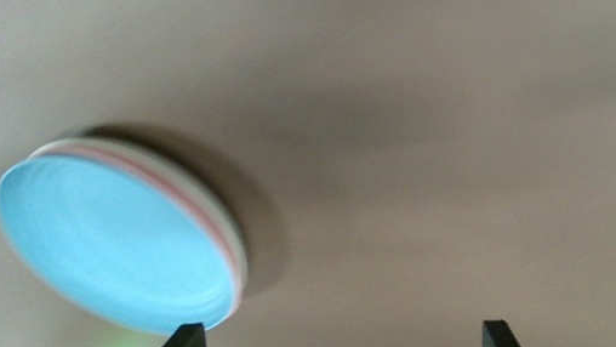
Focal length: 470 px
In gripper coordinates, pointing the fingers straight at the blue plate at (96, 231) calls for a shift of 0.235 m left and 0.034 m down.
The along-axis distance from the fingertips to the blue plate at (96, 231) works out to 0.246 m.
